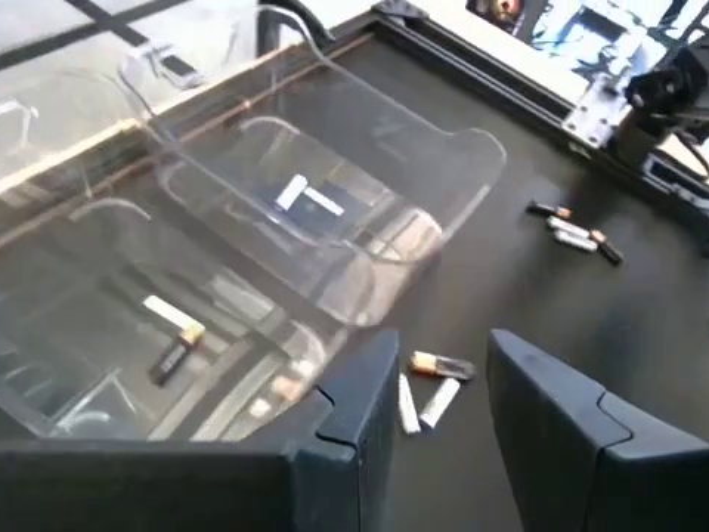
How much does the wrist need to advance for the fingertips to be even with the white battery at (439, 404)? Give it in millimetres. 201 mm
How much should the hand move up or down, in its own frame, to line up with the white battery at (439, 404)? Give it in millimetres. 157 mm down
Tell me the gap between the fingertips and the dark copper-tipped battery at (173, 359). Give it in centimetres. 27.5 cm
